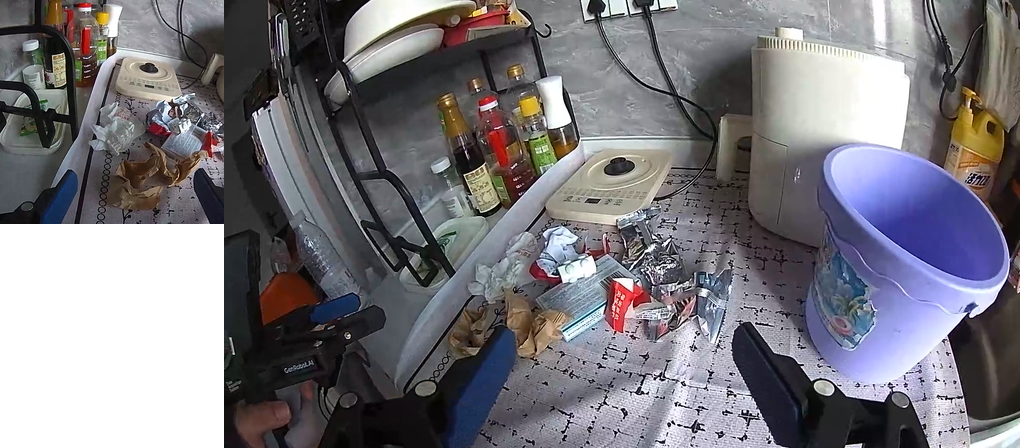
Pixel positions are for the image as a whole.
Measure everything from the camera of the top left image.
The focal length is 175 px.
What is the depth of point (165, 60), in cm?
58.1
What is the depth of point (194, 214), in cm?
23.2
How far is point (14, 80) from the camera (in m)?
0.347
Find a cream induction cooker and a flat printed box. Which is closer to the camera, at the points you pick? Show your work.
Cream induction cooker: at (148, 79), depth ≈ 46.8 cm
Flat printed box: at (182, 142), depth ≈ 31.3 cm
Comparison: 31.3 < 46.8
Closer: flat printed box
